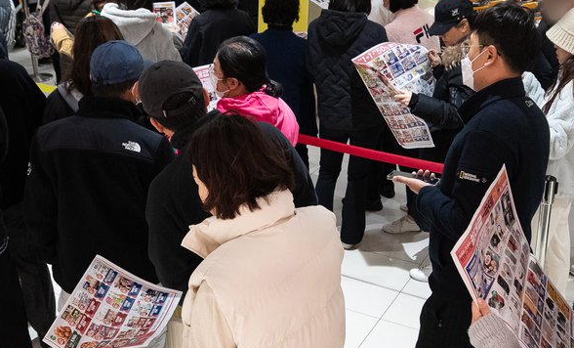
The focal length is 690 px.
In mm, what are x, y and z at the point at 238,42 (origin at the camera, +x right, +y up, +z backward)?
(-181, 511, -2697)

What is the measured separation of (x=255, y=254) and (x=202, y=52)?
117 inches

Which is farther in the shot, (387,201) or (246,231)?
(387,201)

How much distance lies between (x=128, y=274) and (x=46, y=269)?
1.50 meters

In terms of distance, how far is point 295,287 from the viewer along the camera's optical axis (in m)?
1.53

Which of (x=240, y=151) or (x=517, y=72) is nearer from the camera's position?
(x=240, y=151)

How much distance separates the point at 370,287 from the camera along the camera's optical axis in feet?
12.4

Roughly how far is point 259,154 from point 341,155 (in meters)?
2.95

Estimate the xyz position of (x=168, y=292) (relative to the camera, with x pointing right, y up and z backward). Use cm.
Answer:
(-32, -32, -190)

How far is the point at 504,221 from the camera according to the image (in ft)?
5.15

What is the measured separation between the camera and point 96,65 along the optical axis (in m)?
2.31

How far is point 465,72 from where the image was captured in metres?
3.22

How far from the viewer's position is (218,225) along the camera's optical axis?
1545mm

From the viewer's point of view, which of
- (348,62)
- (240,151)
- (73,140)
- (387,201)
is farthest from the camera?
(387,201)

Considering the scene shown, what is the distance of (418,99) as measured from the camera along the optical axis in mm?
2866

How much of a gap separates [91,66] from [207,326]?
1163mm

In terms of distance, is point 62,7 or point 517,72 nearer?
point 517,72

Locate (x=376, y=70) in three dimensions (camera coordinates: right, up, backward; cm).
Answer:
(38, 43, -288)

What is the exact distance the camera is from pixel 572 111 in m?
2.87

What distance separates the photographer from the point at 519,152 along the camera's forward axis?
6.04ft

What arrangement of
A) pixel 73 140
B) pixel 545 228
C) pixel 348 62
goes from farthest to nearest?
pixel 348 62, pixel 545 228, pixel 73 140

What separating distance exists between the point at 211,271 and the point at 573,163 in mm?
2021

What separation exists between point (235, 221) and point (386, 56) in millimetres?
1640
